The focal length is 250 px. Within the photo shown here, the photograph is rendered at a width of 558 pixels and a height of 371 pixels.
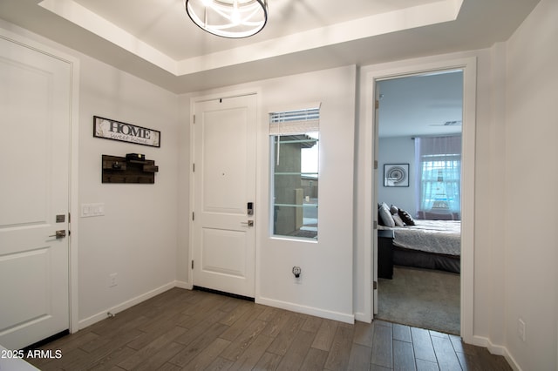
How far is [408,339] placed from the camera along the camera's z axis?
2.20 meters

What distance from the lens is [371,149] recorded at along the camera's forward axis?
8.03ft

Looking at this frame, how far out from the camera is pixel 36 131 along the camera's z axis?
1.99 meters

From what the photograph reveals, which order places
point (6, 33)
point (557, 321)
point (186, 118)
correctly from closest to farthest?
point (557, 321) → point (6, 33) → point (186, 118)

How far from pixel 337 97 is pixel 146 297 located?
3072 mm

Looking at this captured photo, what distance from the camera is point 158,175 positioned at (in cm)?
304

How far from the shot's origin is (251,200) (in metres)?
2.88

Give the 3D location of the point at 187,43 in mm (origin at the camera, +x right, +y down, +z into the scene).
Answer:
(-880, -1376, 2402)

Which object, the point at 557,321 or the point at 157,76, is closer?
the point at 557,321

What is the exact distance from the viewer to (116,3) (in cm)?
187

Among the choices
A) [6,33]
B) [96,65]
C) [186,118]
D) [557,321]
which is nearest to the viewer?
[557,321]

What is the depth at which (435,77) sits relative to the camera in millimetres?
3277

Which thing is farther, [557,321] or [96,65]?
[96,65]

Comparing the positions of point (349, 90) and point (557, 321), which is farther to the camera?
point (349, 90)

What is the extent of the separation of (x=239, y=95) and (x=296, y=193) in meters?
1.36

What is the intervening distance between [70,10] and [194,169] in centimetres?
179

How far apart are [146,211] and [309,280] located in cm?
201

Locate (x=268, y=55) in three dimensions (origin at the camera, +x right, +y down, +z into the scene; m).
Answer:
(-0.10, -1.22, 2.34)

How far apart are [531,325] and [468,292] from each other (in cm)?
52

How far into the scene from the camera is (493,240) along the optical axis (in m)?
2.09

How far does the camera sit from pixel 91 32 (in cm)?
198

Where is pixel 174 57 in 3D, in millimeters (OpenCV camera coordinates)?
(-1125, -1380, 2688)

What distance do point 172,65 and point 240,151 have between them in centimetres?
116
